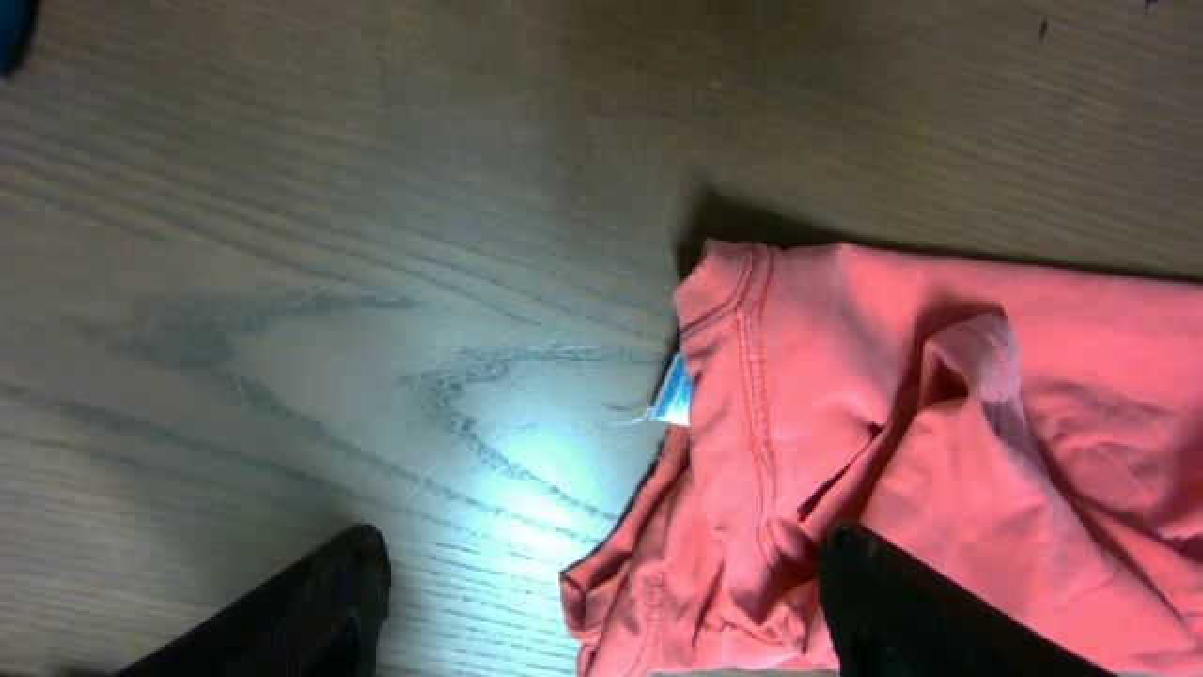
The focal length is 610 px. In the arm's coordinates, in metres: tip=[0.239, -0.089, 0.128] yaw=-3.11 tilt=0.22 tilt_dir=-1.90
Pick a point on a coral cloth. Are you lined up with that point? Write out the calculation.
Coral cloth: pixel (1012, 459)
Where the gripper would land: (575, 339)
Offset right in the image ≈ 0.157 m
Offset up in the image ≈ -0.038 m
Image right, in the arm's axes = (cos(yaw), sin(yaw)) = (cos(-3.11), sin(-3.11)) = (-1.000, -0.032)
Image up, in the arm's axes = (-sin(yaw), cos(yaw)) = (0.032, -1.000)
Move = offset right * image right + offset up * image up = 0.157 * (-1.000, -0.032) + (-0.038) * (0.032, -1.000) = (-0.158, 0.033) m
New position = tip + move = (0.239, -0.089) + (-0.158, 0.033) = (0.081, -0.056) m
Length of the move = sqrt((-0.158)^2 + 0.033^2) = 0.161 m
Lined up (within 0.02 m)? 0.161 >= 0.02, so no
